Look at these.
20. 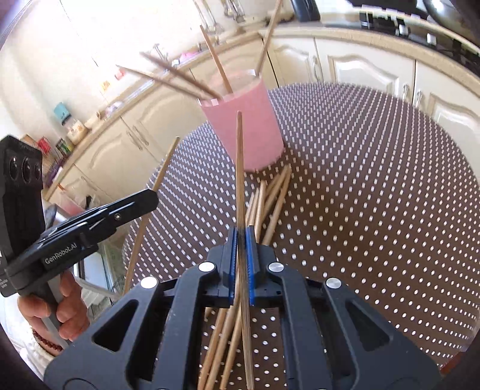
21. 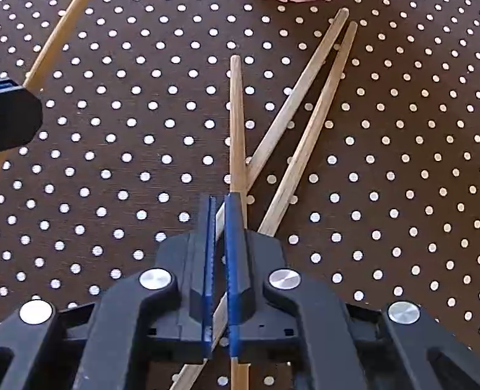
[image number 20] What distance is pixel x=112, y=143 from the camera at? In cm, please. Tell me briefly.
Maybe 81.4cm.
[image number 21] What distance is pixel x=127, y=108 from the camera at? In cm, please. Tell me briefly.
Roughly 16.5cm from the viewpoint.
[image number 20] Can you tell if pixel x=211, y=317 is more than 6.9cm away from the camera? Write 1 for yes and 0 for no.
1
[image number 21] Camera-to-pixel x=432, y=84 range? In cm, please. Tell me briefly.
Close to 17.2cm.
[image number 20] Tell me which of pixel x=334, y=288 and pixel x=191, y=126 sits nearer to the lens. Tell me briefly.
It's pixel x=334, y=288.
